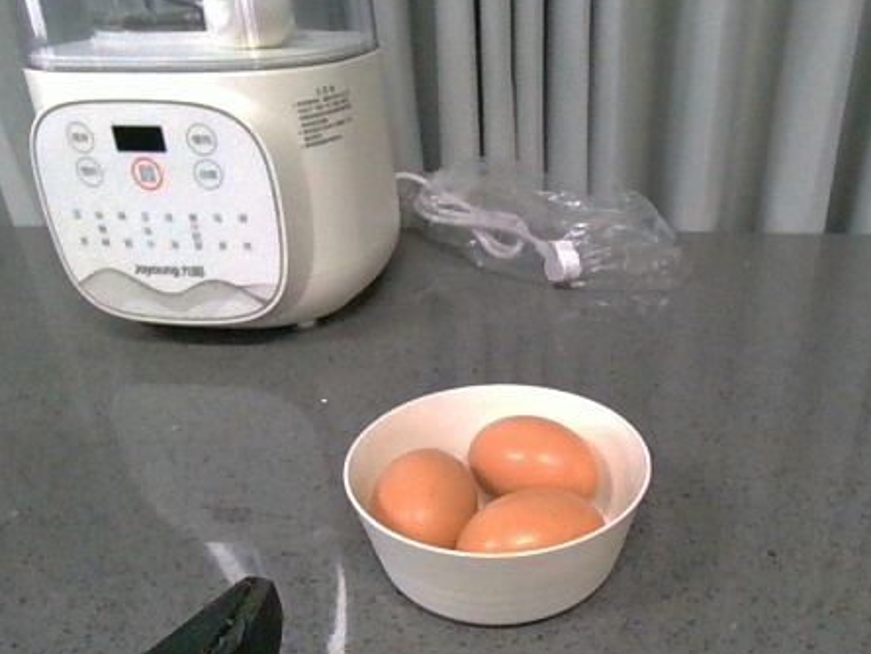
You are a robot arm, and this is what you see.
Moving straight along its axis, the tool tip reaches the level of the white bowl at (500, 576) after 13 centimeters.
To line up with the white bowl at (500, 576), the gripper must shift left.
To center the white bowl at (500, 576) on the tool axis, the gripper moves 1 centimeter to the left and 11 centimeters down.
